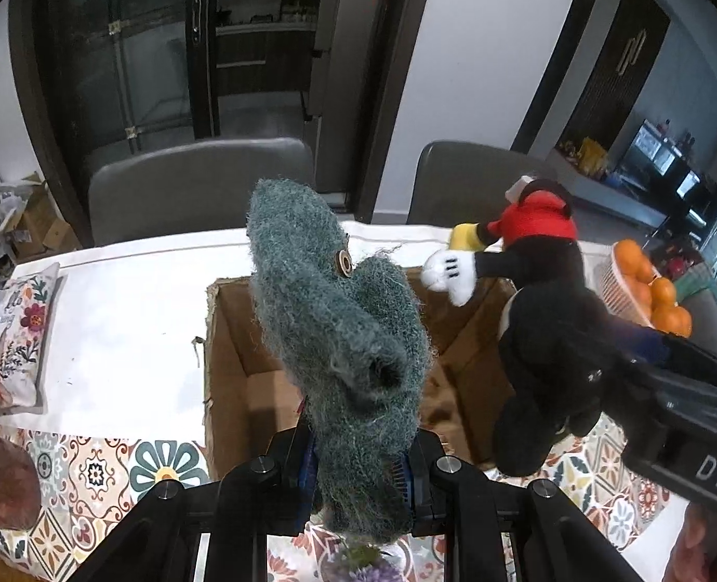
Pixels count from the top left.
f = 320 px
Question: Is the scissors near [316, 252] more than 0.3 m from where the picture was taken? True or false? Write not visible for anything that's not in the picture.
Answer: not visible

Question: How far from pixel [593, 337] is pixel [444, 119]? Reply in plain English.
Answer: They're about 1.337 m apart.

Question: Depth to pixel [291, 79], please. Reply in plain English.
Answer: The camera is 2.458 m from pixel [291, 79].

